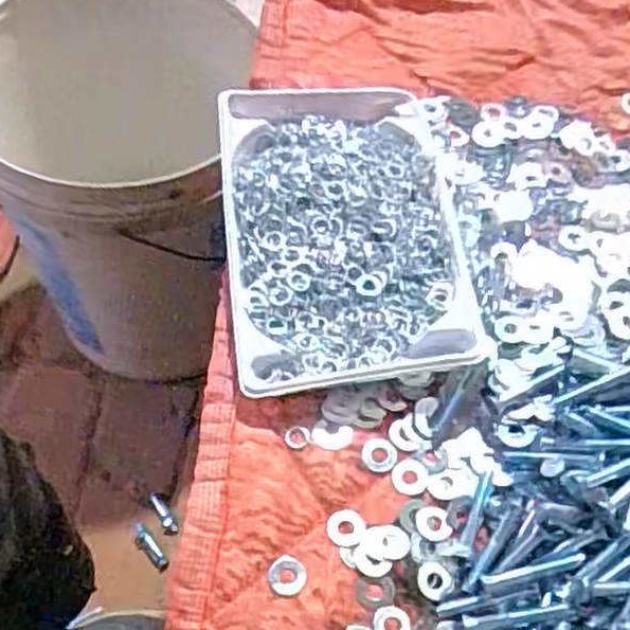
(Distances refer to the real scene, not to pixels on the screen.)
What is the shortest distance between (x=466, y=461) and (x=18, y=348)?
0.706m

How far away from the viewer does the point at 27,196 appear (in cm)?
68.0

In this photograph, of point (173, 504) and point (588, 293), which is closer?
point (588, 293)

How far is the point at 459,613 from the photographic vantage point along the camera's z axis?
0.402m

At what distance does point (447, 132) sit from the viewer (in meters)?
0.589

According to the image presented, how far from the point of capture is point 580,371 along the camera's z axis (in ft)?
1.475

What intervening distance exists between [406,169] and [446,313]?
0.117 meters

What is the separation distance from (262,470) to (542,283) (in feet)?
0.718

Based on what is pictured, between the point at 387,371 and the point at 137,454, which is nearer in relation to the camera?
the point at 387,371

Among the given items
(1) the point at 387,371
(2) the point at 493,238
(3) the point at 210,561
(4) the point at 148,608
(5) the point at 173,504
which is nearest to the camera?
(3) the point at 210,561

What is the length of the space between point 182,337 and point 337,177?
37.7 cm

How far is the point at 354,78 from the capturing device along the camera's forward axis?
616 mm

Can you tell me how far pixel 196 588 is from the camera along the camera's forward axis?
0.405 meters

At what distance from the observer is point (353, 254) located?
1.652 feet

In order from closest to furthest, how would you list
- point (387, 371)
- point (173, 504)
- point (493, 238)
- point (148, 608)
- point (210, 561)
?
1. point (210, 561)
2. point (387, 371)
3. point (493, 238)
4. point (148, 608)
5. point (173, 504)

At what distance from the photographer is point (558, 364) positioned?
45.9 cm

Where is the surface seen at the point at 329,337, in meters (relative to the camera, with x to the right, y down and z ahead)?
(0.010, 0.017, 0.477)

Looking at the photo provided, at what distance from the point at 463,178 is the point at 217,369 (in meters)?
0.228

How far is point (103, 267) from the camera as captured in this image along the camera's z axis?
74.9 cm

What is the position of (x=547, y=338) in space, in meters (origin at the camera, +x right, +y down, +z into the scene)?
(0.146, 0.017, 0.475)

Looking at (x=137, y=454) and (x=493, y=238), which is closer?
(x=493, y=238)

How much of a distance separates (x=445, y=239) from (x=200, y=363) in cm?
45.2

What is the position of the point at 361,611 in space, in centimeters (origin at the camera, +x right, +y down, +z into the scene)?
(2.6, 16.9, 40.7)
